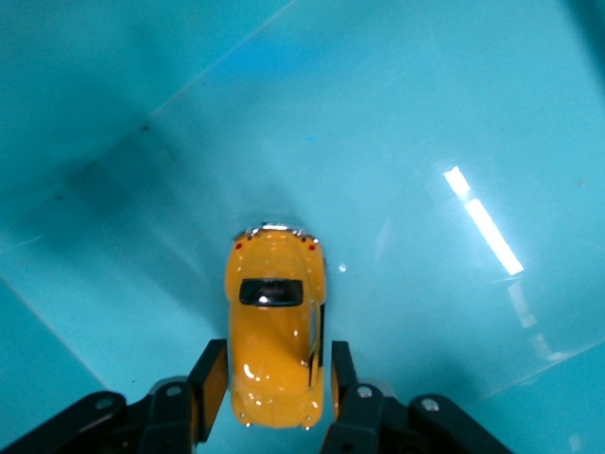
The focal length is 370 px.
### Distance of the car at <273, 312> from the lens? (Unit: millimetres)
148 mm.

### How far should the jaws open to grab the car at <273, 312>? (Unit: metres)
0.041 m.

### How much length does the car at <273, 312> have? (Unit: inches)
3.5 in.

